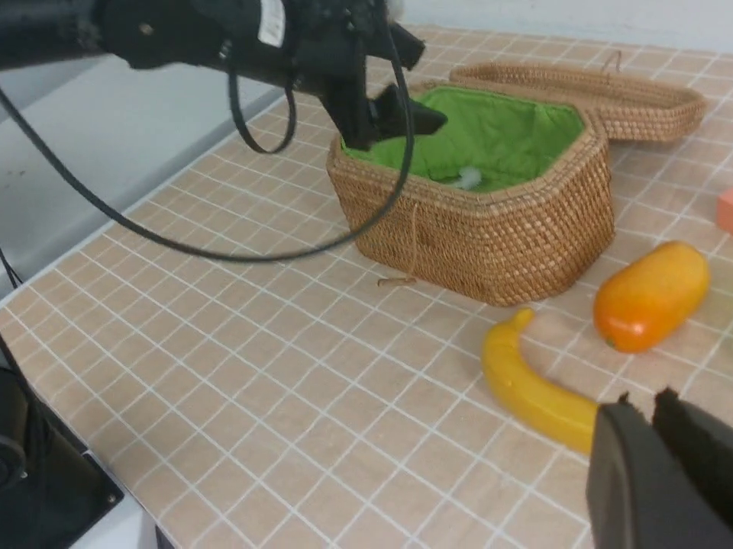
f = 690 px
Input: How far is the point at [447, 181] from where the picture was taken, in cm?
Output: 77.7
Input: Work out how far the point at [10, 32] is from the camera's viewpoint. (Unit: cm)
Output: 39.8
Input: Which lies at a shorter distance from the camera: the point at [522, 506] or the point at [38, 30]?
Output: point at [38, 30]
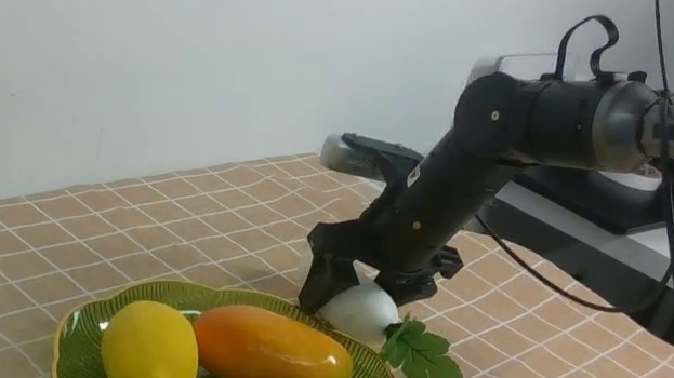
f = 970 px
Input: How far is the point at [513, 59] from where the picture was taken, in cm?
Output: 151.9
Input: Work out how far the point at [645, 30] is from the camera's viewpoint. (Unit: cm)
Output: 180.4
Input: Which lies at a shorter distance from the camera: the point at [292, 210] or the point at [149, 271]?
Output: point at [149, 271]
